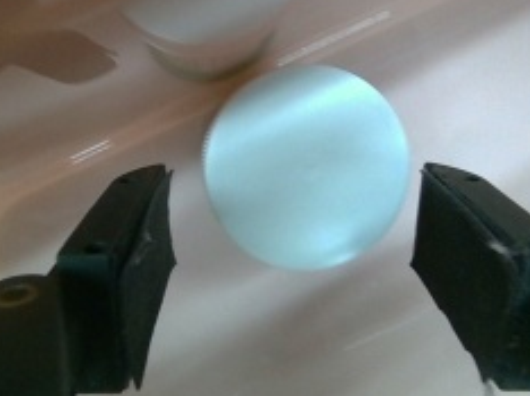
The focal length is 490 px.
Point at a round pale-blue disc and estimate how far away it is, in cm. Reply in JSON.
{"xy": [304, 145], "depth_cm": 9.4}
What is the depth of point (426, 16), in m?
0.148
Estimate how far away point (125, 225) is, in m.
0.081
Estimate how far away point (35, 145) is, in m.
0.141
